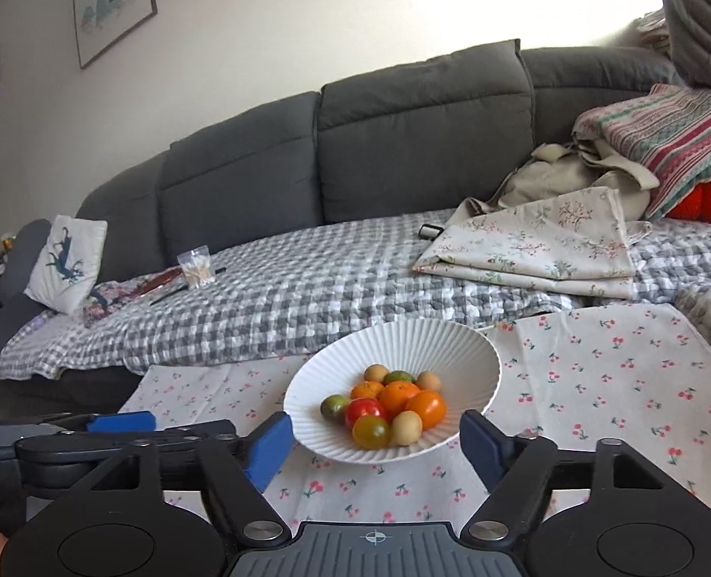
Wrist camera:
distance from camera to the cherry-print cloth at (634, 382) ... 285 millimeters
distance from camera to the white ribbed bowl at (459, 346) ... 391 millimeters
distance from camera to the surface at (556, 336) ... 385 millimeters
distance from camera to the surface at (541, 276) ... 453 millimeters
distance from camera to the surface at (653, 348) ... 303 millimeters
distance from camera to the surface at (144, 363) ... 611 millimeters
